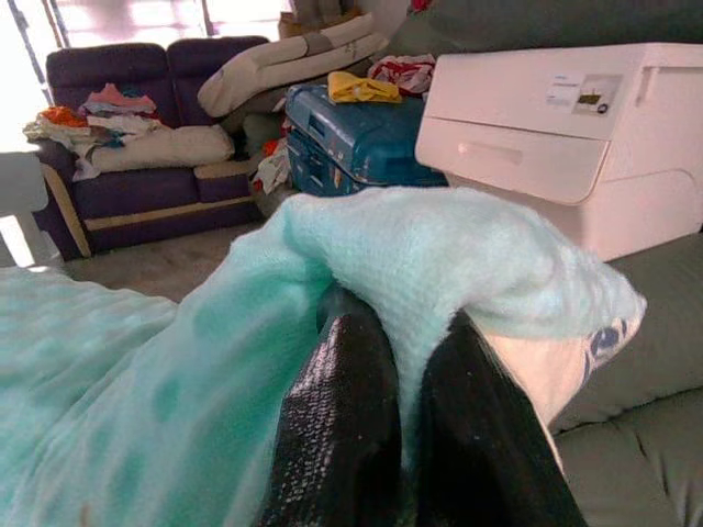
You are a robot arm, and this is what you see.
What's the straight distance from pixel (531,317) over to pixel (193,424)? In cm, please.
The estimated distance from pixel (193,424) to pixel (531,317) is 7.9 centimeters.
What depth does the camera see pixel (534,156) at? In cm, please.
In camera coordinates, pixel (534,156) has a depth of 64.9 centimeters.
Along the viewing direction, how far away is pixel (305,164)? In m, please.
Pixel (305,164) lies at roughly 1.276 meters from the camera.
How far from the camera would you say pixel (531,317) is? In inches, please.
The z-distance from the camera to pixel (531,317) is 3.9 inches.
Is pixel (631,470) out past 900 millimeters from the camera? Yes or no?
No.
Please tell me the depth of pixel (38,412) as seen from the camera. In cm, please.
The distance between the lens and pixel (38,412) is 15.5 centimeters.
